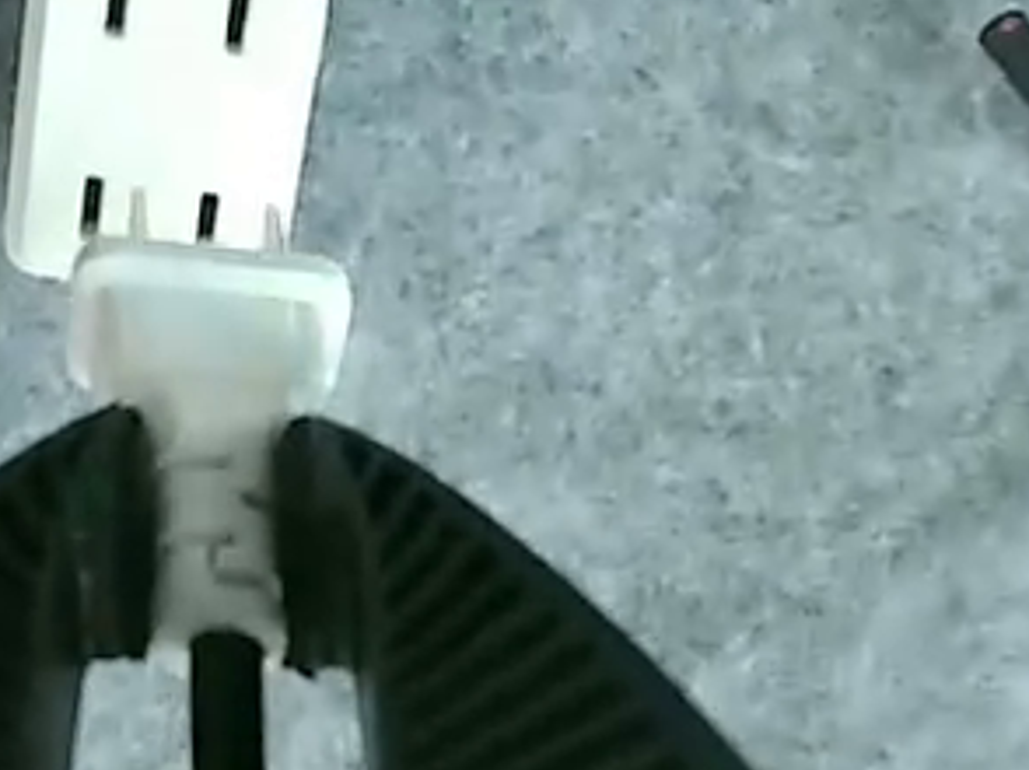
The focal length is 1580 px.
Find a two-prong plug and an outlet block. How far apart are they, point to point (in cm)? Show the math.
Two-prong plug: at (204, 334), depth: about 13.4 cm
Outlet block: at (176, 15), depth: about 17.1 cm
Offset in the image plane: about 3.2 cm
Depth offset = 17.1 - 13.4 = 3.7 cm
Distance = sqrt(offset in the image plane^2 + depth offset^2) = sqrt(3.2^2 + 3.7^2) = 4.9 cm
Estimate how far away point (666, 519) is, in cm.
22.7
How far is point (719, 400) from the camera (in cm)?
22.2
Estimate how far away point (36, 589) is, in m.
0.11
